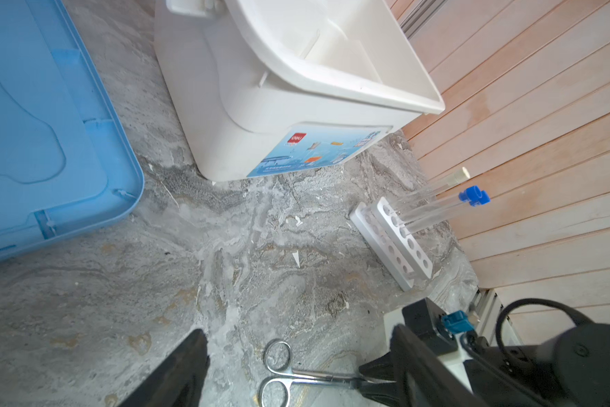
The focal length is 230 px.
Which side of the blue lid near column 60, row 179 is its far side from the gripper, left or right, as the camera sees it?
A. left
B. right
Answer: A.
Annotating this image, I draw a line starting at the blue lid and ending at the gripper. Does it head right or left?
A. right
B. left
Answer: A.
